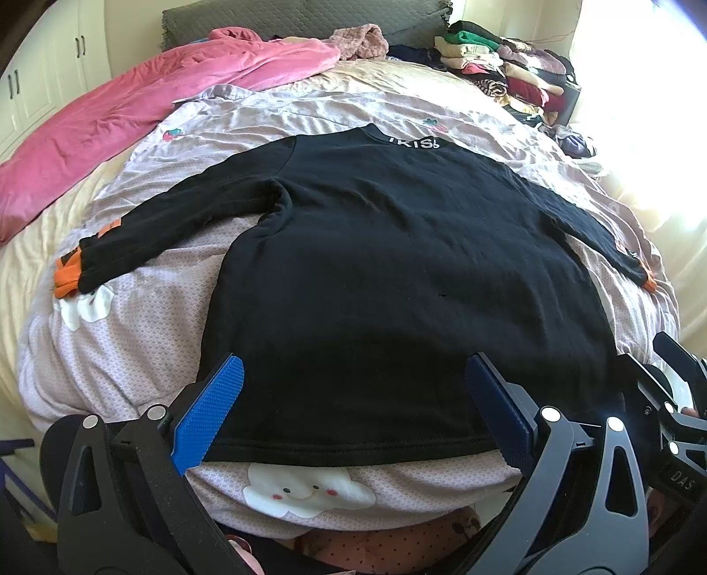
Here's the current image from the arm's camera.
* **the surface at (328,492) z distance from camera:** 16.1 cm
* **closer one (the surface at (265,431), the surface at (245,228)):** the surface at (265,431)
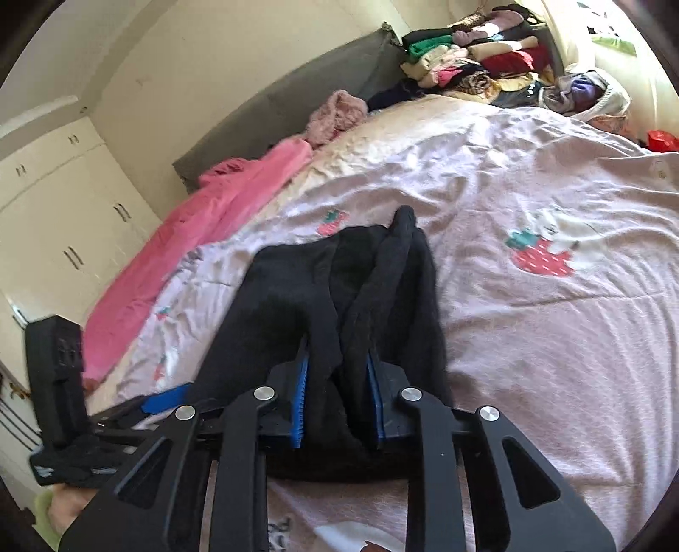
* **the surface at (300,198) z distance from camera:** 57.3 cm
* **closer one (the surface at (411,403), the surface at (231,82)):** the surface at (411,403)
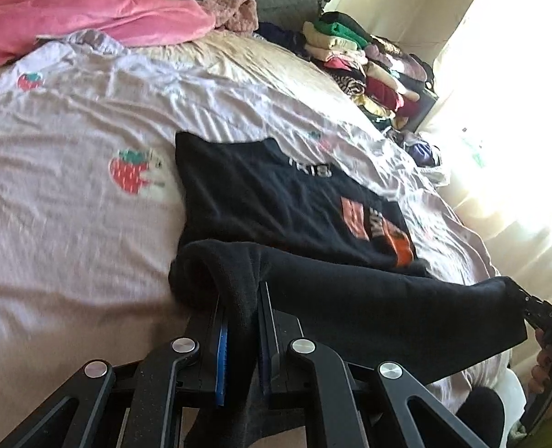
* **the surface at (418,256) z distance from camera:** 45.3 cm
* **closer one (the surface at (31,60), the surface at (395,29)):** the surface at (31,60)
